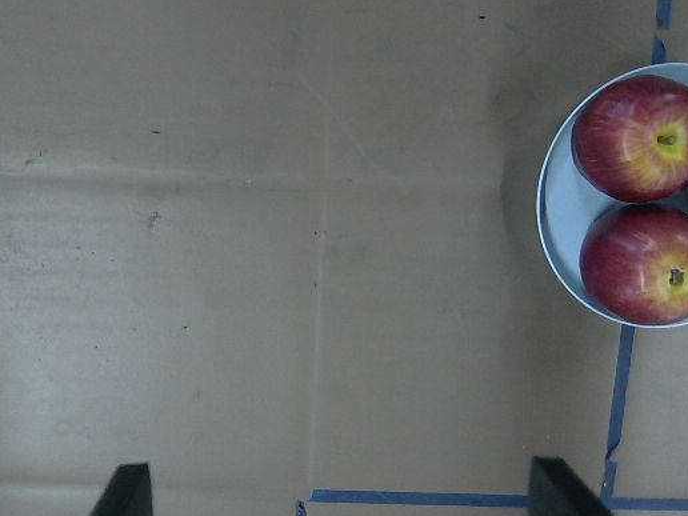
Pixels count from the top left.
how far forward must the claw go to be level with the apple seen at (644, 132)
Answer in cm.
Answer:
22.1 cm in the pointing direction.
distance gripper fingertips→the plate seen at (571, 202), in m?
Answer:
Looks like 0.344 m.
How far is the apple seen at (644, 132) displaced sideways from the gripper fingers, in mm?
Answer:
Something like 196 mm right.
